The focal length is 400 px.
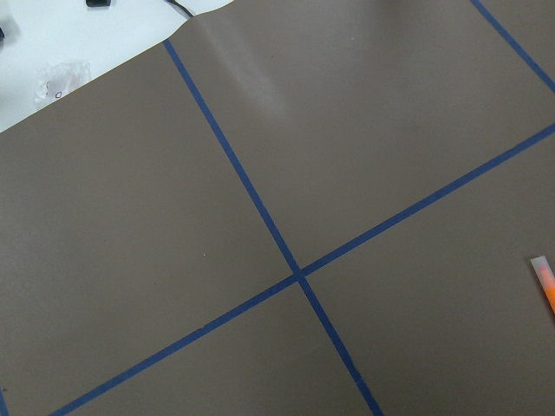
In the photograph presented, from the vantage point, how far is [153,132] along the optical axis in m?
0.566

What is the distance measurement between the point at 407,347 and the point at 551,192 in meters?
0.255

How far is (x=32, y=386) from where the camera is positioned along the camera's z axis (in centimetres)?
50.3

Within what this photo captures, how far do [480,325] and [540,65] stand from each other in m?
0.345

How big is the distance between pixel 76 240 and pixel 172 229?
5.25 inches

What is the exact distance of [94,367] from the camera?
499 millimetres

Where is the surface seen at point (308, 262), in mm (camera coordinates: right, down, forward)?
(38, 65, 498)

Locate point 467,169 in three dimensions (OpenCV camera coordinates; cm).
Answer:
(23.7, -5.0, 50.1)

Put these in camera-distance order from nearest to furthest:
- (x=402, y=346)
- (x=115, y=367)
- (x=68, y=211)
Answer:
(x=402, y=346)
(x=115, y=367)
(x=68, y=211)

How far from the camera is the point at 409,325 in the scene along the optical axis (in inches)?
18.38

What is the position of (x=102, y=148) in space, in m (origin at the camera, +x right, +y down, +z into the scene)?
(-0.247, -0.087, 0.569)

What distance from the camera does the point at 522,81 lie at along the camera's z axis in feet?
1.703

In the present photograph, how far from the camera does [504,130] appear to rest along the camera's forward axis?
0.507 m

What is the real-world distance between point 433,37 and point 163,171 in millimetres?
411

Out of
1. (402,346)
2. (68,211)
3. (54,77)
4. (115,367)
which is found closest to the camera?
(402,346)

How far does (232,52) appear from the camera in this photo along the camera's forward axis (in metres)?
0.580

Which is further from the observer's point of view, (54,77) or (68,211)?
(54,77)

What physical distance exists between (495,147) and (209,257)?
0.386m

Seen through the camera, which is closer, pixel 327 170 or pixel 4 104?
pixel 327 170

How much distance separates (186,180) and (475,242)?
37.3 centimetres

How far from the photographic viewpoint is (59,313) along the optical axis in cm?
52.1

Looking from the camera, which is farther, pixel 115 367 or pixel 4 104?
pixel 4 104

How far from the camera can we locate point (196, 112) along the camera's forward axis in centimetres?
56.5
